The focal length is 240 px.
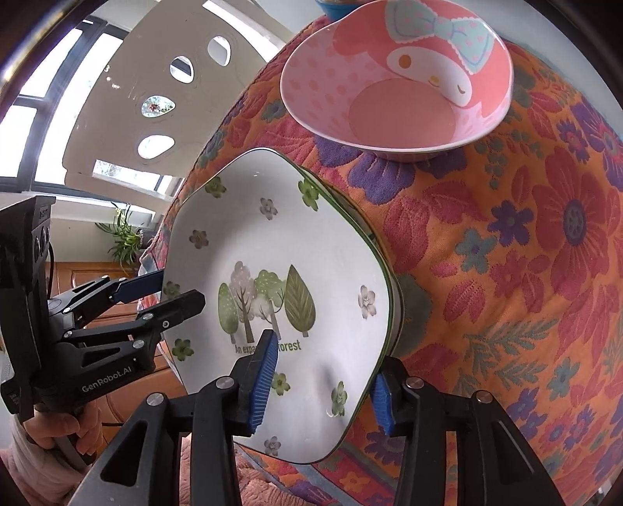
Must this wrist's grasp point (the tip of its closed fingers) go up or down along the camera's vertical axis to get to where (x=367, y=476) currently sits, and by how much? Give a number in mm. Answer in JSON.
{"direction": "down", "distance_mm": 144}

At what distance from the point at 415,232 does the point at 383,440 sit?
16.2 centimetres

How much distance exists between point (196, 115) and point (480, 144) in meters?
0.33

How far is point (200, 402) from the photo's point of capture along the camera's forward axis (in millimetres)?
67

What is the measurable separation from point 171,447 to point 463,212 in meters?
0.20

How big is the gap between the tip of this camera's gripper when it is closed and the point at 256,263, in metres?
0.06

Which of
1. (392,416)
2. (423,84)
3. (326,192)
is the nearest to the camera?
(392,416)

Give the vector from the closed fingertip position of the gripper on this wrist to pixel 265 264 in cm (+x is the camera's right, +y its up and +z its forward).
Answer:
(-3.2, 4.2, 2.2)

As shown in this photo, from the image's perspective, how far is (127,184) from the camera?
29.1 cm

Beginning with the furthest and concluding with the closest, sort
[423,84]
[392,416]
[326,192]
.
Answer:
[423,84] > [326,192] > [392,416]

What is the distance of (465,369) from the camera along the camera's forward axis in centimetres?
13.1

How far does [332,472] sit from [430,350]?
148mm

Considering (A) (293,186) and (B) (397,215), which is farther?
(B) (397,215)

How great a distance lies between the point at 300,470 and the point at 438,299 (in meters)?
0.21

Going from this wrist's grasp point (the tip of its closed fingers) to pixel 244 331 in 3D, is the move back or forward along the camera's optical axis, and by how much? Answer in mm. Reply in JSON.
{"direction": "forward", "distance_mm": 38}

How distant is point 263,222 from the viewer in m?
0.15

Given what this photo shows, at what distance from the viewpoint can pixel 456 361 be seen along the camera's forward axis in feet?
0.44

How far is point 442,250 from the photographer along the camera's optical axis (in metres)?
0.14

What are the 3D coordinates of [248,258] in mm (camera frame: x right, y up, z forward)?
(-45, 11, 160)

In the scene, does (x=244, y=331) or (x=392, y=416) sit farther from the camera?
(x=244, y=331)

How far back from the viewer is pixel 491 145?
0.12 metres

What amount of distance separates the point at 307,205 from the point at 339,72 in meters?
0.14

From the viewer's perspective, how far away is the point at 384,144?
6.01 inches

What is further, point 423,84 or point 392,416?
point 423,84

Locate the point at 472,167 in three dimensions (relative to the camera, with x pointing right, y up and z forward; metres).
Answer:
(0.113, 0.076, 0.131)

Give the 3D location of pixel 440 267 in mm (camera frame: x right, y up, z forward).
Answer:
(84, 4, 143)

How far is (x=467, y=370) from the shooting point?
131 mm
